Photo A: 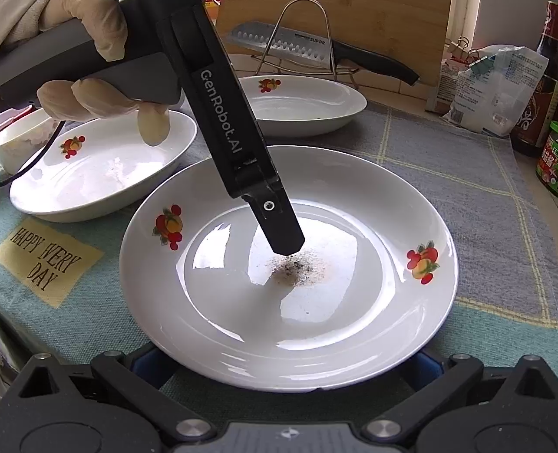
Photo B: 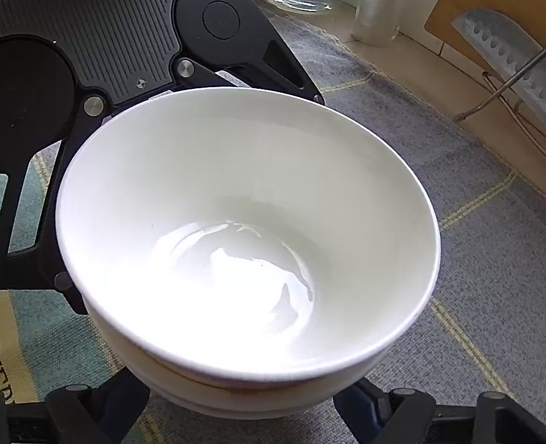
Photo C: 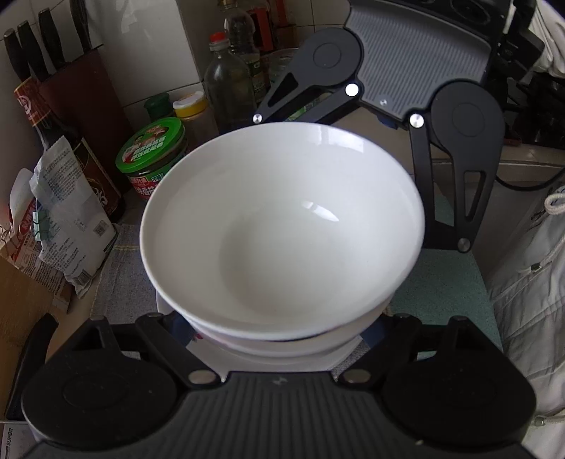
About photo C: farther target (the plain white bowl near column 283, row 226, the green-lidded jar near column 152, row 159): green-lidded jar
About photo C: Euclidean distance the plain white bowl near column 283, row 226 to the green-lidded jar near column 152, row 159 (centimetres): 22
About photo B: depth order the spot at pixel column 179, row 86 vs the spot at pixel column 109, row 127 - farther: spot at pixel column 179, row 86
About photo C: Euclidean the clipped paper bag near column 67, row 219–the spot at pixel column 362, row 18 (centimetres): 33
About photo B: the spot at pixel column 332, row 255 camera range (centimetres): 14
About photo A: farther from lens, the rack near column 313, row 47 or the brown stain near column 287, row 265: rack
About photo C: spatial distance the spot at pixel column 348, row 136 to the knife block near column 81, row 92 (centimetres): 35
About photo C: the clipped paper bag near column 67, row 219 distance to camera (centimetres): 23
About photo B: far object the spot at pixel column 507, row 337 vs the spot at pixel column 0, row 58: spot at pixel column 507, row 337
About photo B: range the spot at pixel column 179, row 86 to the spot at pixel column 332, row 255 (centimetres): 8
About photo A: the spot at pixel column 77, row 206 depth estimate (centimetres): 18
